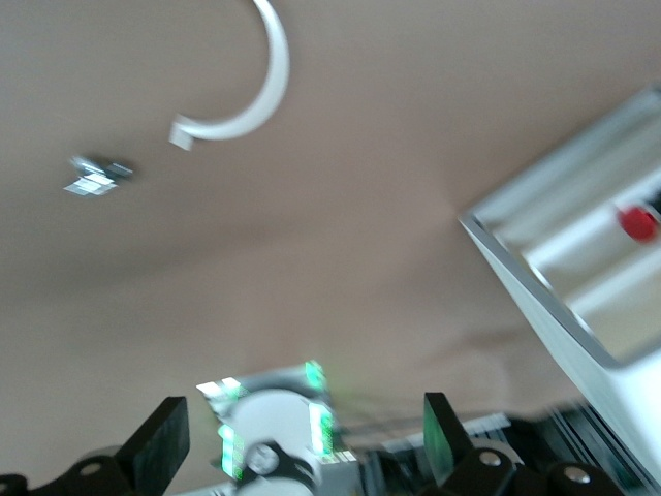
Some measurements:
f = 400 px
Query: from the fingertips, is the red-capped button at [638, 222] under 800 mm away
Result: Yes
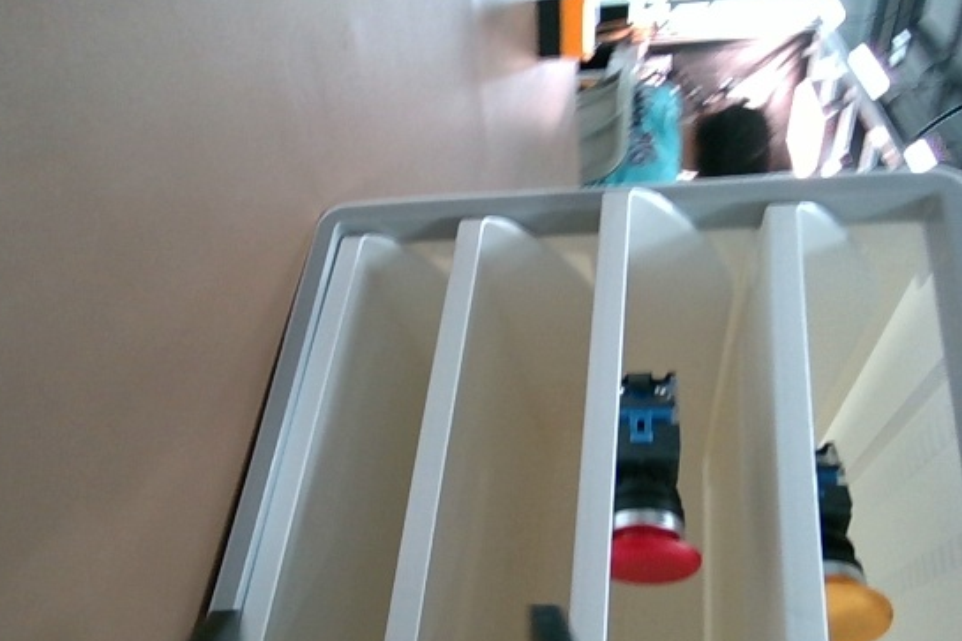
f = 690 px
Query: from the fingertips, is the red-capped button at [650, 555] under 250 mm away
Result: Yes
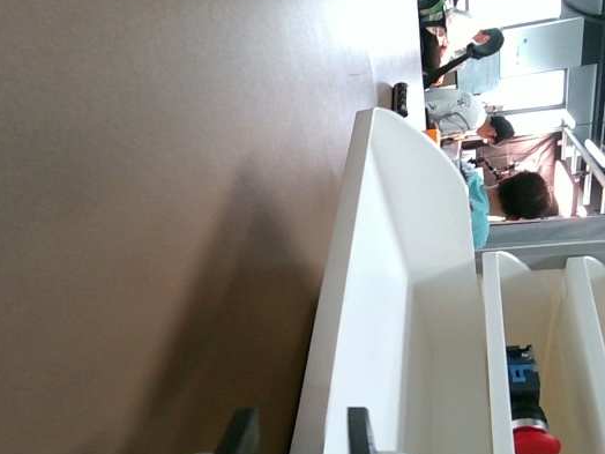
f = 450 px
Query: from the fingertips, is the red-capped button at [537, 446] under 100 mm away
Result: No
